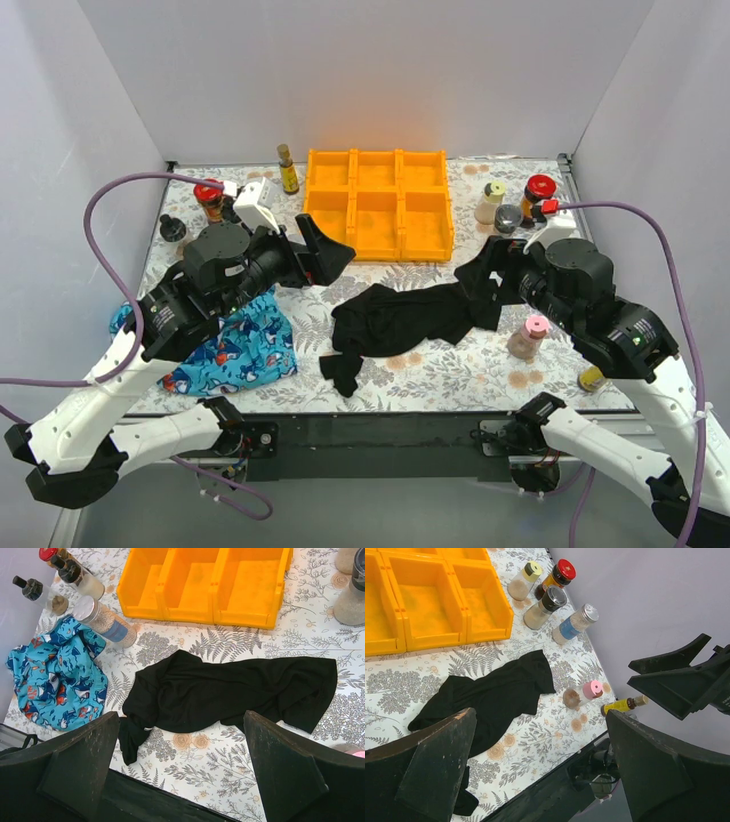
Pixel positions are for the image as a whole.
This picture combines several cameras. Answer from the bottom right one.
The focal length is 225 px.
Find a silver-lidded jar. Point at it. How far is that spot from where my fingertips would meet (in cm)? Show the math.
Where the fingertips would meet: at (540, 714), depth ≈ 14.9 cm
Silver-lidded jar: at (575, 624), depth ≈ 64.0 cm
Ahead = object depth − fingertip depth = 64.0 − 14.9 = 49.1 cm
Right of the fingertips ≈ 9.5 cm
Down from the fingertips ≈ -19.8 cm
Distance = √(ahead² + right² + down²) = √(49.1² + 9.5² + (-19.8)²) = 53.8 cm
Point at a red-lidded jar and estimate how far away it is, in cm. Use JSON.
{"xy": [556, 579], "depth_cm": 65.5}
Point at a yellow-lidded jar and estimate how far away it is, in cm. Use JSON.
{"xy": [525, 581], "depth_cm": 62.0}
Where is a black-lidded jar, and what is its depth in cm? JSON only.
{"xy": [545, 607], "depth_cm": 60.3}
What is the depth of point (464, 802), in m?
0.41
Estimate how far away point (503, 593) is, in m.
0.55
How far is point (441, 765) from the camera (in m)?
0.10
